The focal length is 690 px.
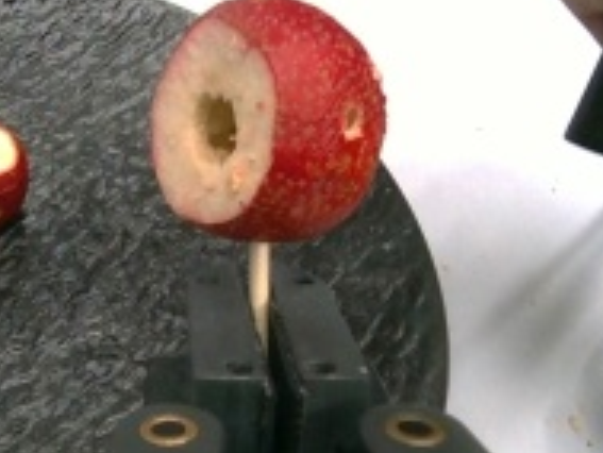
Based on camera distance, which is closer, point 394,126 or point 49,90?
point 49,90

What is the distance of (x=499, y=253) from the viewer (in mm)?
257

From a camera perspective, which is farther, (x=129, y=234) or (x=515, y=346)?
(x=515, y=346)

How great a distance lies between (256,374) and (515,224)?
0.213 metres

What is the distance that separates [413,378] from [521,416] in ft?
0.176

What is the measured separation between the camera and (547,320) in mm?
244

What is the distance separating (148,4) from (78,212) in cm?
8.7

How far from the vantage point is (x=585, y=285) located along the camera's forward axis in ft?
0.869

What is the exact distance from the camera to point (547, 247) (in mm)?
271

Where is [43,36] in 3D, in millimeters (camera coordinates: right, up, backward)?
(-81, 60, -211)

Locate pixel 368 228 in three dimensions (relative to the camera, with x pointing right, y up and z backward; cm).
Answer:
(1.8, -0.1, -20.8)

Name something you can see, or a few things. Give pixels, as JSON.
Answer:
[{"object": "red fruit", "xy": [269, 116]}, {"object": "skewer", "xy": [260, 295]}]

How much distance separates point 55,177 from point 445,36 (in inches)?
8.90

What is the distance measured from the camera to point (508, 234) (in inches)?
10.52

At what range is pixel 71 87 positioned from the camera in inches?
8.12

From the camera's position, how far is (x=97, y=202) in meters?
0.186

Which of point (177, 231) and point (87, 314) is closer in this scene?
point (87, 314)

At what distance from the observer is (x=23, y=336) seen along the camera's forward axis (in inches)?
5.91
